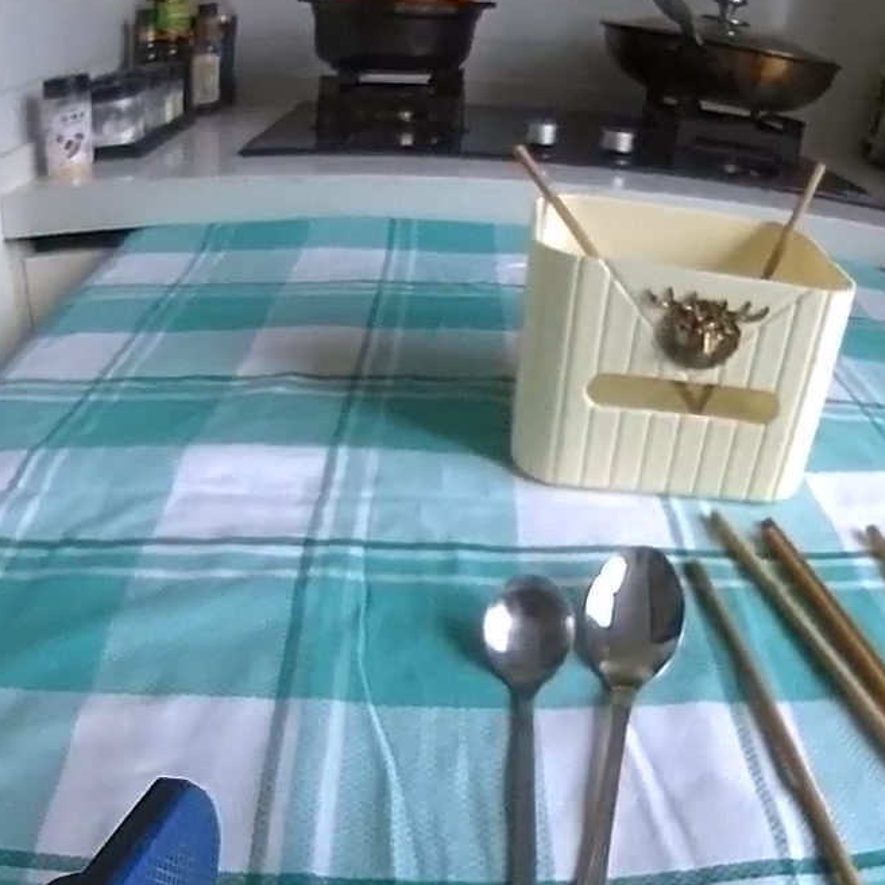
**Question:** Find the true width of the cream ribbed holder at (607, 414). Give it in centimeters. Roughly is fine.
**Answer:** Around 16 centimeters, I'd say.

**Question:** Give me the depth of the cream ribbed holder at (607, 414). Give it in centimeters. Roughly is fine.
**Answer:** That's 41 centimeters.

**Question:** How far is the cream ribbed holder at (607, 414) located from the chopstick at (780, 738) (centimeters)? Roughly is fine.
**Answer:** About 18 centimeters, straight-line.

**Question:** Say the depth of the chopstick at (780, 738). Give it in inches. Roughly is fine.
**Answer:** The camera is 12 inches from the chopstick at (780, 738).

